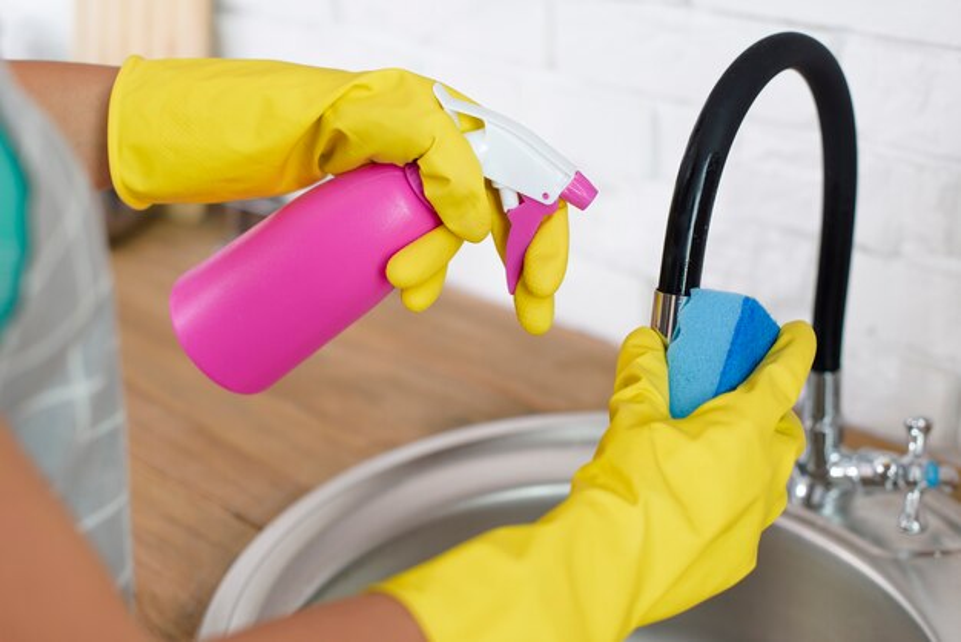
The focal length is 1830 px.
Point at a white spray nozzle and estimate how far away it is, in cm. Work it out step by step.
Pixel: (511, 154)
Endpoints: (435, 89), (559, 195)
Size in pixels = sqrt((559 - 435)**2 + (195 - 89)**2) = 163 px
True size ~ 9.5 cm
Depth = focal length * true size / size in pixels = 1830 * 9.5 / 163 = 106.7 cm
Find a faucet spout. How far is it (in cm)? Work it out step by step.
Pixel: (832, 226)
Endpoints: (759, 42), (805, 498)
Size in pixels = sqrt((805 - 759)**2 + (498 - 42)**2) = 458 px
True size ~ 26.8 cm
Depth = focal length * true size / size in pixels = 1830 * 26.8 / 458 = 107.1 cm
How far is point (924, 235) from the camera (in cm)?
129.0
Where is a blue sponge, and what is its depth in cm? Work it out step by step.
Pixel: (716, 346)
Endpoints: (671, 415), (751, 298)
Size in pixels = sqrt((751 - 671)**2 + (415 - 298)**2) = 142 px
True size ~ 7.9 cm
Depth = focal length * true size / size in pixels = 1830 * 7.9 / 142 = 101.8 cm
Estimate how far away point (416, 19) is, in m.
1.58
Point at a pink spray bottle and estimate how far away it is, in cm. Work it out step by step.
Pixel: (349, 252)
Endpoints: (180, 341), (548, 148)
Size in pixels = sqrt((548 - 180)**2 + (341 - 148)**2) = 416 px
True size ~ 24.6 cm
Depth = focal length * true size / size in pixels = 1830 * 24.6 / 416 = 108.2 cm
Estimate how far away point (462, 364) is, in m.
1.49
